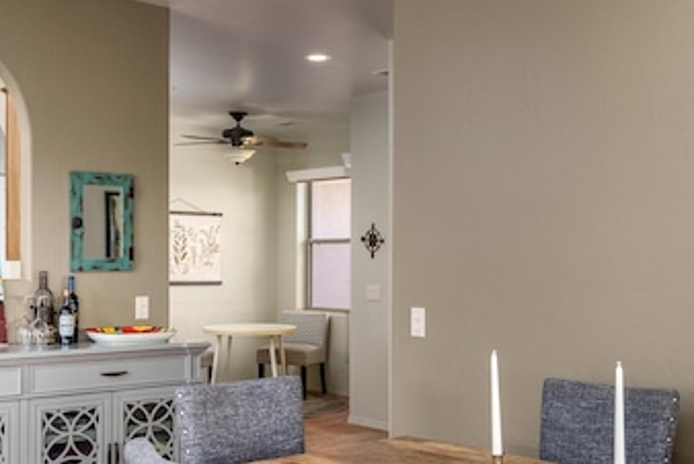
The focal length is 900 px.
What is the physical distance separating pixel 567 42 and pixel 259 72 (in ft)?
11.7

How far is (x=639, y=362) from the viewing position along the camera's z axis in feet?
9.04

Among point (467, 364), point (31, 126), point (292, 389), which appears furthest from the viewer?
point (31, 126)

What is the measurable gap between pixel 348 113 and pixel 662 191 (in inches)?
214

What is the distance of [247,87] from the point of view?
6.78 metres

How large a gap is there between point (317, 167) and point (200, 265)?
1565 mm

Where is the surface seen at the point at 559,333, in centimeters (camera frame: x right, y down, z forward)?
(71, 34, 299)

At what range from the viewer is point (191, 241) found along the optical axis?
9.11 meters

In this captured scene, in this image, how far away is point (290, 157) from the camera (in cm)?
962

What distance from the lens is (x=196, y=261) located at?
912cm

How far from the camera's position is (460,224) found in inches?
131

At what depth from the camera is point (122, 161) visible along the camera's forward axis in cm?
451

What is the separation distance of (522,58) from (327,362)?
5.88m

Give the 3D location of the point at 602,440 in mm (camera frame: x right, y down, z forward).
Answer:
(734, 599, 2549)

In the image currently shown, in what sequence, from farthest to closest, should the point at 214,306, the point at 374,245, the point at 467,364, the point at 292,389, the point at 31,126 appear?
the point at 214,306, the point at 374,245, the point at 31,126, the point at 467,364, the point at 292,389

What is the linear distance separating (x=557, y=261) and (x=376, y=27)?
2.49 metres

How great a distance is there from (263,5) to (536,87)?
1.99 metres

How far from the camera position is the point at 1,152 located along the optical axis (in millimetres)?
7014

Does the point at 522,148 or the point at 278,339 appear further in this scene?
the point at 278,339

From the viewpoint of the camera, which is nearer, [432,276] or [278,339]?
[432,276]

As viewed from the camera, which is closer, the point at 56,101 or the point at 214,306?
the point at 56,101

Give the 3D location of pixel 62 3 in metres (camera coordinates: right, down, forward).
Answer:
(-1.36, -1.09, 4.34)

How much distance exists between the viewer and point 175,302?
8927 mm
